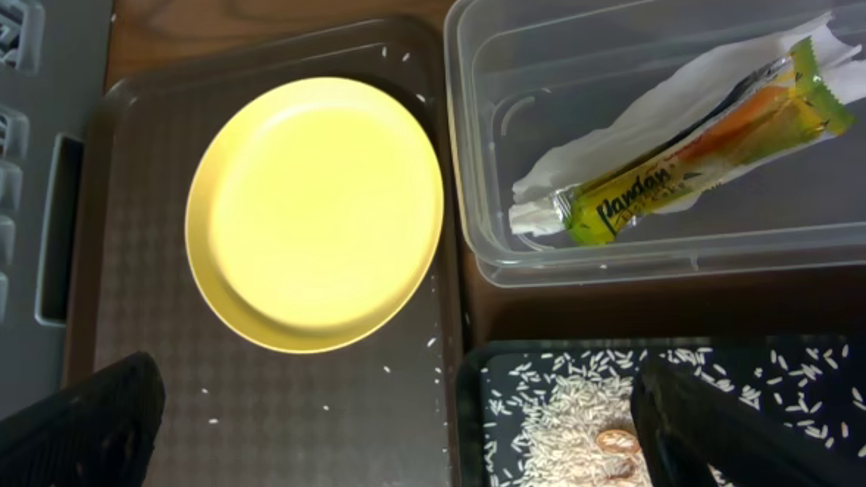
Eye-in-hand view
If the hand sits mid-frame, which side of it, right or left, has less room to spare because of the green-and-yellow wrapper at 779,112?
=> right
If the right side of the image is trimmed away right up to the gripper, is the green-and-yellow wrapper at 779,112 removed?
=> yes
